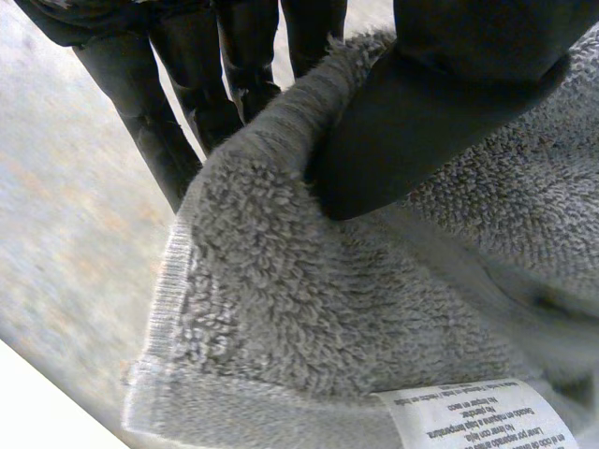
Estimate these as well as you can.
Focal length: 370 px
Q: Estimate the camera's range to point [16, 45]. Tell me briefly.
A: Relative to the camera, point [16, 45] sits at a depth of 0.648 meters.
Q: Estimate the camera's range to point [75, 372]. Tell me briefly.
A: Relative to the camera, point [75, 372] sits at a depth of 0.643 meters.
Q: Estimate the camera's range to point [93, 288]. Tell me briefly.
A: Relative to the camera, point [93, 288] sits at a depth of 0.656 meters.
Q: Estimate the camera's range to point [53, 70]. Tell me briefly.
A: Relative to the camera, point [53, 70] sits at a depth of 0.659 meters.
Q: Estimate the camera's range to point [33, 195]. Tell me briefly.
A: Relative to the camera, point [33, 195] sits at a depth of 0.646 meters.
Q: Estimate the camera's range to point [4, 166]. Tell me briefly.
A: Relative to the camera, point [4, 166] sits at a depth of 0.640 meters.
